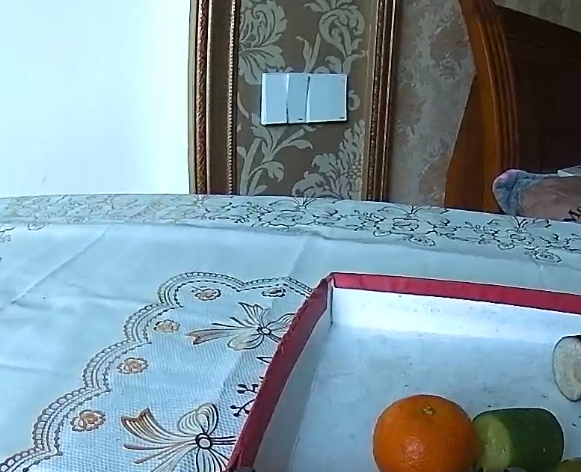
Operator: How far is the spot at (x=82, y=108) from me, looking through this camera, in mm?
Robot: It's roughly 846mm from the lens.
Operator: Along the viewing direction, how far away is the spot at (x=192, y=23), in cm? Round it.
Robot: Estimated at 84cm.
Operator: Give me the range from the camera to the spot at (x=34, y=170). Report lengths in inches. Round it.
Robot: I'd estimate 33in.
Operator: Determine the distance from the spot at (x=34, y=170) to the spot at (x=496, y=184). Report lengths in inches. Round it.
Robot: Approximately 36in.
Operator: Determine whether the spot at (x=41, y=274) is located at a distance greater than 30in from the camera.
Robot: Nope.
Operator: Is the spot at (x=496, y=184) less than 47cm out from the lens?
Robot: Nope.
